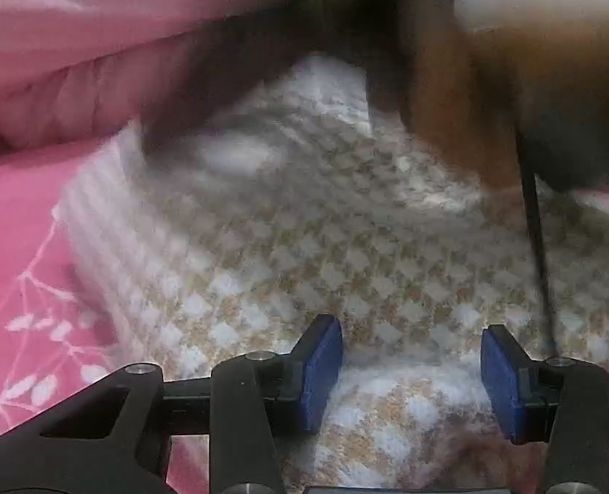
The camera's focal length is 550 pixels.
nearest pick (pixel column 75, row 419, pixel column 109, row 117):
pixel column 75, row 419
pixel column 9, row 213 observed depth:
17.0 inches
pixel column 312, row 383 camera range:
4.4 inches
pixel column 122, row 112 camera range:
26.2 inches
pixel column 17, row 133 vs pixel column 404, row 418 closest:
pixel column 404, row 418
line length pixel column 9, row 213 to pixel column 109, row 117:
10.4 inches
line length pixel column 312, row 383 to pixel column 17, row 133:
24.7 inches
